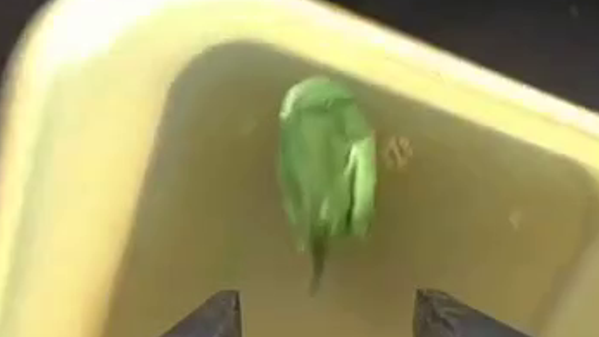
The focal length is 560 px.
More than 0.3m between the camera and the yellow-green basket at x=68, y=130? No
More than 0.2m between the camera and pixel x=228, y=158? No
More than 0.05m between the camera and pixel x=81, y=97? Yes
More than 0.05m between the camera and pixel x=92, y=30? Yes
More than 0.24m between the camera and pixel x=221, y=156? No
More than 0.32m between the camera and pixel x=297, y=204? No
